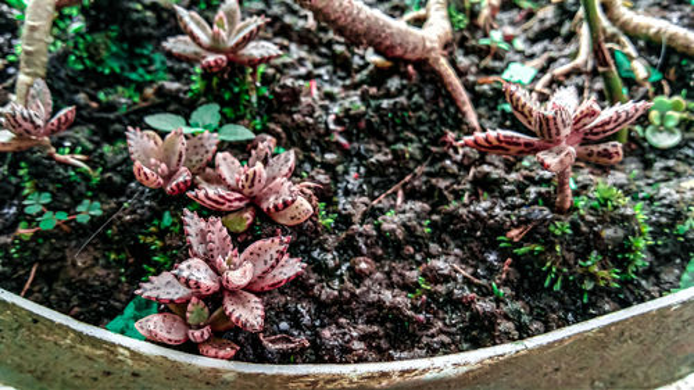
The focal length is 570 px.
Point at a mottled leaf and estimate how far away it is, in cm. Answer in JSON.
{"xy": [164, 328], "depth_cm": 21.2}
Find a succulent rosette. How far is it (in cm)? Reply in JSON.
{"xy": [170, 157], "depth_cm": 25.1}
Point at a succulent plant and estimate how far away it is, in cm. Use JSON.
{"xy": [560, 133], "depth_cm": 22.4}
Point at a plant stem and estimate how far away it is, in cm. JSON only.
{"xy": [564, 190], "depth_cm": 25.2}
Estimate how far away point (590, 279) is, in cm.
24.8
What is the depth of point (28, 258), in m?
0.255
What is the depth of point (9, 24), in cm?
29.9
